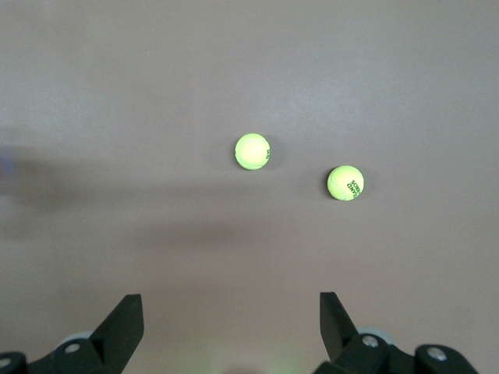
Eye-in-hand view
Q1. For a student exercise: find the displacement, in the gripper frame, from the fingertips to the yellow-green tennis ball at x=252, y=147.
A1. 1.6cm right, 8.8cm up, 40.6cm forward

